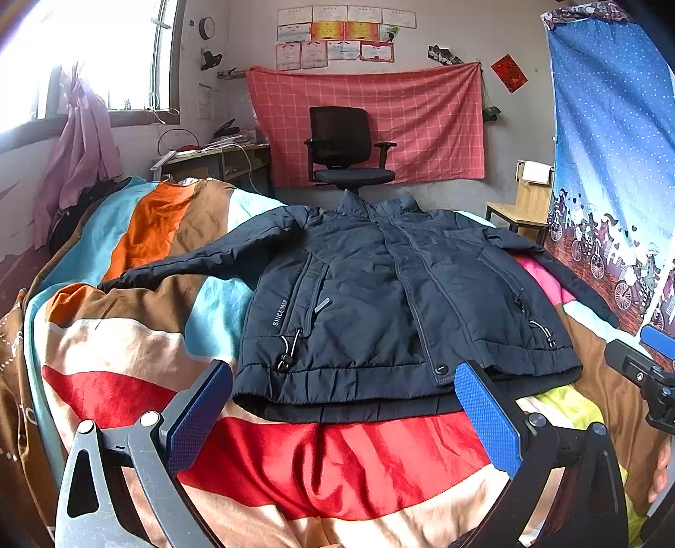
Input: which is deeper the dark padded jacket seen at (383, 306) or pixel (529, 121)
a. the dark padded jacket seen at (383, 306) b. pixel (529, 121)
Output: b
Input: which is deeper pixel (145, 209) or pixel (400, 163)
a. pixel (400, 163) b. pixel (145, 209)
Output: a
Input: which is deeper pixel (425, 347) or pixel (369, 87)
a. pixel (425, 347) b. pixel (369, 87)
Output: b
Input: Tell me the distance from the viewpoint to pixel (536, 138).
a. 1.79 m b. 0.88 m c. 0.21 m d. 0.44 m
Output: a
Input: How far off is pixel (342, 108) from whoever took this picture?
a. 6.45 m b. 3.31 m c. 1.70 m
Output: c
